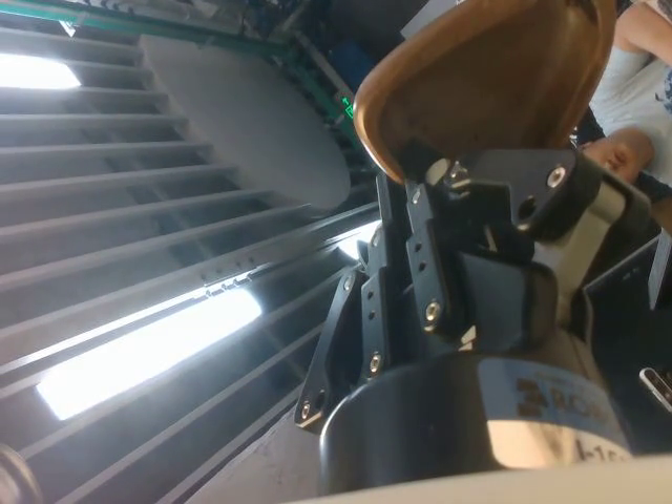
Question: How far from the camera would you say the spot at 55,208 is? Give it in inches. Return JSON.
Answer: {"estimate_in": 102.6}

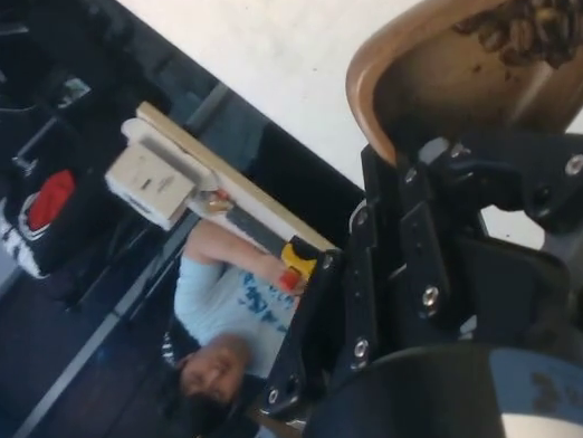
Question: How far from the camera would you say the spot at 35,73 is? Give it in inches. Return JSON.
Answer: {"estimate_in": 99.3}

